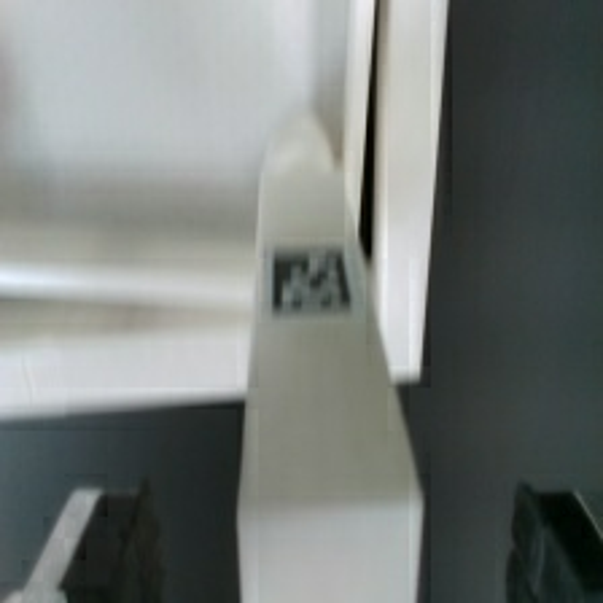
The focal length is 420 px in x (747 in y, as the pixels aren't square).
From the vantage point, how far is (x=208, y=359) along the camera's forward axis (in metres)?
0.199

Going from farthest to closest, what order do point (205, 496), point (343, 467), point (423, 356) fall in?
point (205, 496) > point (423, 356) > point (343, 467)

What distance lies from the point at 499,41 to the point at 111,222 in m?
0.188

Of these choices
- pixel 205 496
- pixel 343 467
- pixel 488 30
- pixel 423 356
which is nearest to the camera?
pixel 343 467

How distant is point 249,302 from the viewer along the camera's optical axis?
19.2cm

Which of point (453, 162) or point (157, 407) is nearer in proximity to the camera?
point (453, 162)

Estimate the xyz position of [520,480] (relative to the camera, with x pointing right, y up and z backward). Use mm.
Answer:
(136, -66, -271)

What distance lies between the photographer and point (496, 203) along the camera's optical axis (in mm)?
215

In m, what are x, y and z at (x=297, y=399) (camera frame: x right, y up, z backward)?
(-0.002, -0.012, -0.085)

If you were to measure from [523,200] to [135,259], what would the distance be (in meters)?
0.191

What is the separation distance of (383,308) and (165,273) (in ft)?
0.333

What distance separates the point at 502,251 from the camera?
22.3 centimetres

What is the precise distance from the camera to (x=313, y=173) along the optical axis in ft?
0.533

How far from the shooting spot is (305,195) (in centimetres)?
14.9

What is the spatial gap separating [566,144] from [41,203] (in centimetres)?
25.4

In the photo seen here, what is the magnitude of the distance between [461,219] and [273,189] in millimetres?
115

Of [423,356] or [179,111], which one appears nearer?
[179,111]

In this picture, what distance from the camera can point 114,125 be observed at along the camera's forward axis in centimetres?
19.6

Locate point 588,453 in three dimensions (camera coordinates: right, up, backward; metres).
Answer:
(0.176, -0.055, -0.266)

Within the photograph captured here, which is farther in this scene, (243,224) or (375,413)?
(243,224)

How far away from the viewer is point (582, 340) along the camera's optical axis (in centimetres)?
24.1

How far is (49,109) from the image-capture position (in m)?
0.193

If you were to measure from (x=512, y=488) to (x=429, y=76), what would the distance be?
17.8 centimetres
